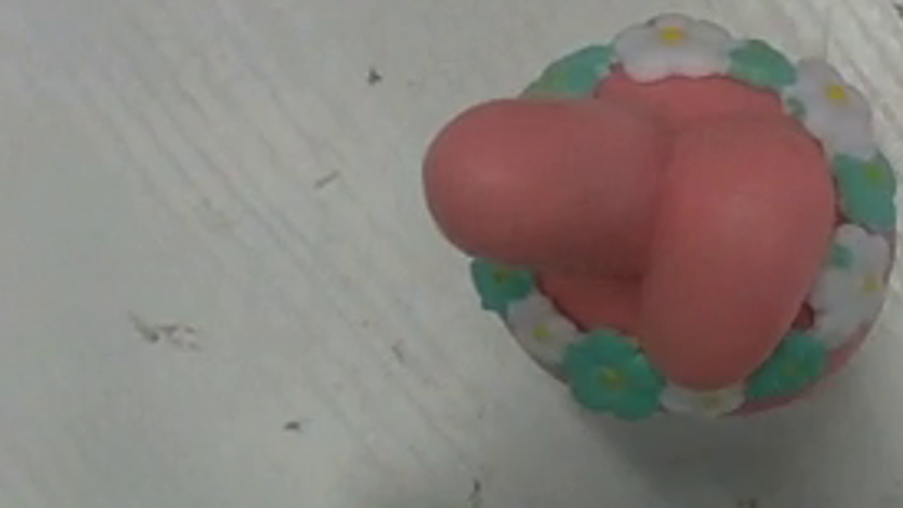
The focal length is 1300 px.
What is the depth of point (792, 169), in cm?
11.3
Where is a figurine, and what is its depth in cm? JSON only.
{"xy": [677, 209], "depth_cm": 11.0}
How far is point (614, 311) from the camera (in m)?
0.12
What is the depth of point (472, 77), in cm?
17.7
